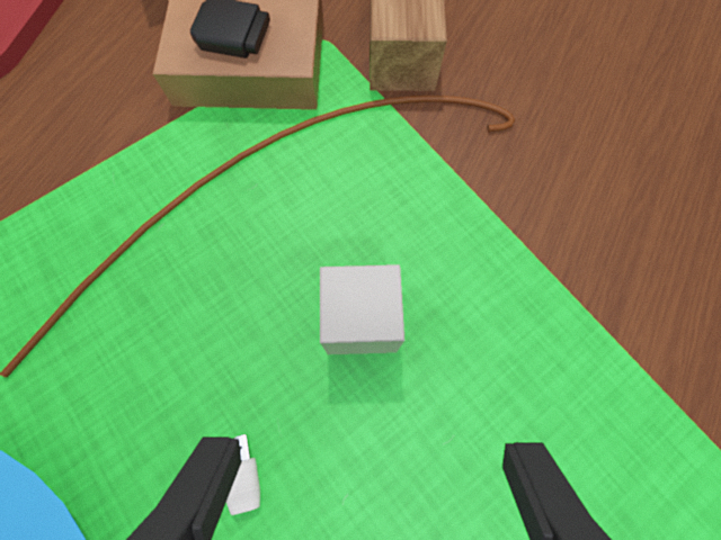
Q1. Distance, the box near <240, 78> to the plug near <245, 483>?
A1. I get 23.0 cm.

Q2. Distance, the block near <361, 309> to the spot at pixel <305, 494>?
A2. I get 10.1 cm.

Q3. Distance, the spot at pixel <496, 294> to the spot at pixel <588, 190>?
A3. I get 9.5 cm.

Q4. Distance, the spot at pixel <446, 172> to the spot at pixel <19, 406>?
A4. I get 27.9 cm.

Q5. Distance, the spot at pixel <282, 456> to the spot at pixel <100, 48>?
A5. I get 30.7 cm.

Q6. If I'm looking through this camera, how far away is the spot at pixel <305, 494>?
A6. Around 21.1 cm.

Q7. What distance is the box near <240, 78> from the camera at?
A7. Its depth is about 25.7 cm.

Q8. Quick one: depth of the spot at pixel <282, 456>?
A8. It's roughly 21.7 cm from the lens.

